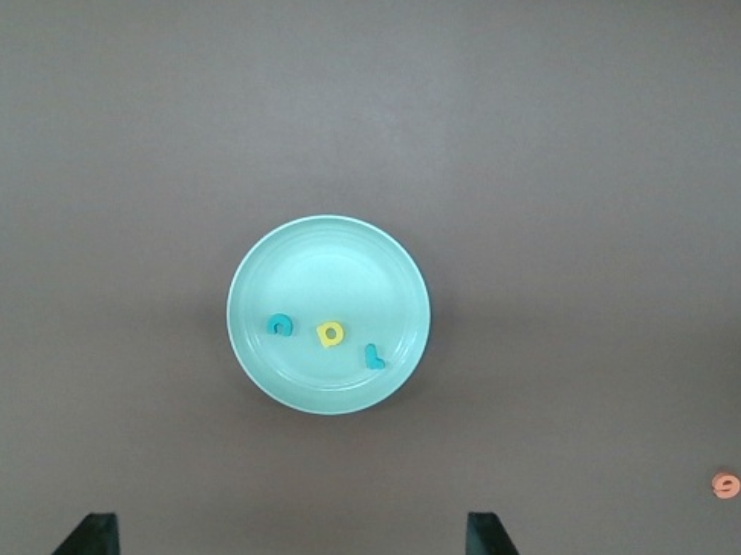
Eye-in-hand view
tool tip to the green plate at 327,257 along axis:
17 inches
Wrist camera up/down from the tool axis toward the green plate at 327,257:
Up
